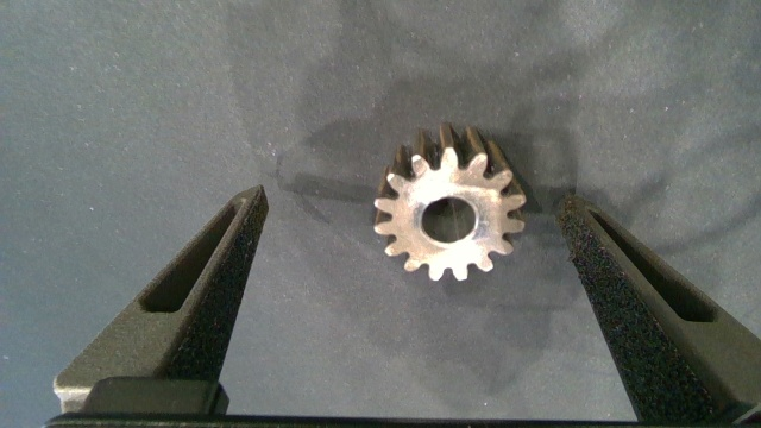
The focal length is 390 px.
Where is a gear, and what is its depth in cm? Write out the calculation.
Location: (447, 208)
Endpoints: (386, 235), (511, 172)
Span in pixels = sqrt((511 - 386)^2 + (235 - 172)^2) = 140 px
Real span: about 3.9 cm
Depth = focal length * real span / span in pixels = 390 * 3.9 / 140 = 10.9 cm
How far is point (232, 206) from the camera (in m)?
0.11
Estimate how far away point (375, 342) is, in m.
0.17
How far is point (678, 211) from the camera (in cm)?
13.0
